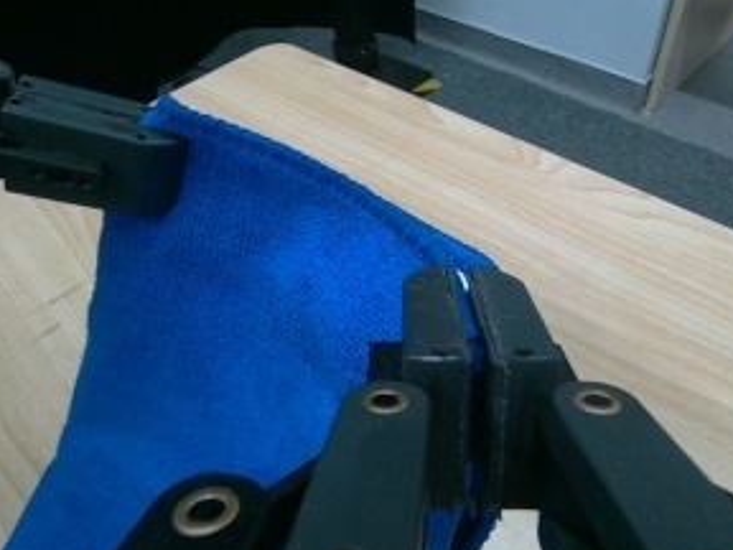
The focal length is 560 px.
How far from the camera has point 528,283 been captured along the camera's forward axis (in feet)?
0.980

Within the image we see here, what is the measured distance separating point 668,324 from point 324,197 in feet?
0.723

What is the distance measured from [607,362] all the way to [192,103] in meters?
0.379

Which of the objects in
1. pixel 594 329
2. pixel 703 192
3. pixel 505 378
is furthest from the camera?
pixel 703 192

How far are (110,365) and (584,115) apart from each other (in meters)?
1.411

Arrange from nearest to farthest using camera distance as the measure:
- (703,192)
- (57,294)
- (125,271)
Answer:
1. (125,271)
2. (57,294)
3. (703,192)

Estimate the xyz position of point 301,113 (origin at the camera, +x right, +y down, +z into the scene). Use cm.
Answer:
(-5.0, -12.7, 43.9)

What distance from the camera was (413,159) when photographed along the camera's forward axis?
0.384 m

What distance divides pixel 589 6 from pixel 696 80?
0.384 m

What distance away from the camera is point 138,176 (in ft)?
0.472

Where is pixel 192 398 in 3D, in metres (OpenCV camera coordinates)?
(-0.046, 0.033, 0.152)

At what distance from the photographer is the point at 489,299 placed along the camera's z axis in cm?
9.1

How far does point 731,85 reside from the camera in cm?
136.5

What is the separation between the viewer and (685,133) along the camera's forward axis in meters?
1.261

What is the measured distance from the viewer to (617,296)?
0.935 ft

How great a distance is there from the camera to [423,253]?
109 mm

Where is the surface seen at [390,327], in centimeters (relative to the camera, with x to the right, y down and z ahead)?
(0.5, 1.0, 10.7)

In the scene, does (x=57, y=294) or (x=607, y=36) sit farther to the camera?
(x=607, y=36)

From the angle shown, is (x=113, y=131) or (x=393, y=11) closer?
(x=113, y=131)

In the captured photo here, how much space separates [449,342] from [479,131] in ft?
1.137

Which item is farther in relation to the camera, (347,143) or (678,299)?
(347,143)

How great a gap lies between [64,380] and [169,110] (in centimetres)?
20.8

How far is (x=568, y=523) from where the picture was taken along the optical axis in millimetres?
65
